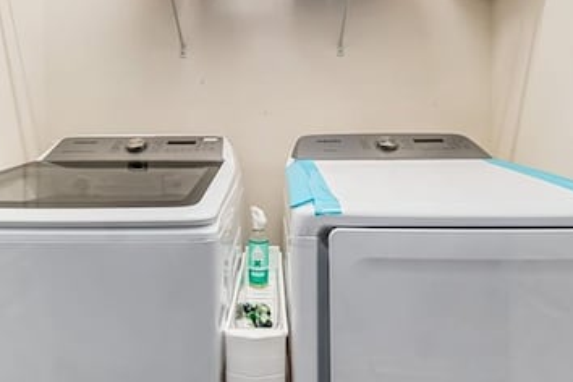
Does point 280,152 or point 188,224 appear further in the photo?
point 280,152

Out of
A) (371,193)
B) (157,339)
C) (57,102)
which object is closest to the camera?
(157,339)

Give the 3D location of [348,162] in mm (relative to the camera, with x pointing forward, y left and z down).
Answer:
(1458, -195, -95)

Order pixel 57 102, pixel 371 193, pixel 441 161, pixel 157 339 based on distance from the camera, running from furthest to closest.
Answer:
pixel 57 102
pixel 441 161
pixel 371 193
pixel 157 339

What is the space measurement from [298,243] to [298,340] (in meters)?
0.17

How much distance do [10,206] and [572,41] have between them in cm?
150

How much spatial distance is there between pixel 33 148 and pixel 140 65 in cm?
53

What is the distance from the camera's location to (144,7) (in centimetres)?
175

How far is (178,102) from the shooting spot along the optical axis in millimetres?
1813

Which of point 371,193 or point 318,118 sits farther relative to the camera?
point 318,118

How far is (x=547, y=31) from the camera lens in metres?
1.44

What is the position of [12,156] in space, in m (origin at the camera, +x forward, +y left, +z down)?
(1.55, 0.99, -0.13)

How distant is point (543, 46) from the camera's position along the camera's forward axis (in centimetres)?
146

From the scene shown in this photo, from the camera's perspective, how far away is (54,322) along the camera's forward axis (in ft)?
2.51

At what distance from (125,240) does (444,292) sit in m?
0.56

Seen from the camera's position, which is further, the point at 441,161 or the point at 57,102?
the point at 57,102

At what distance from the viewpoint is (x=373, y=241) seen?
2.62 feet

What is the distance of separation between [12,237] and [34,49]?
4.06ft

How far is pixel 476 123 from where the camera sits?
1.88m

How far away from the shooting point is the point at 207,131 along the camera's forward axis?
183cm

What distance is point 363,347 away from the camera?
0.82m

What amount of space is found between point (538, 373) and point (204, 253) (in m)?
0.61

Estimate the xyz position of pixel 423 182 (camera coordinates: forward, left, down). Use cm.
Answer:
(110, -32, -3)
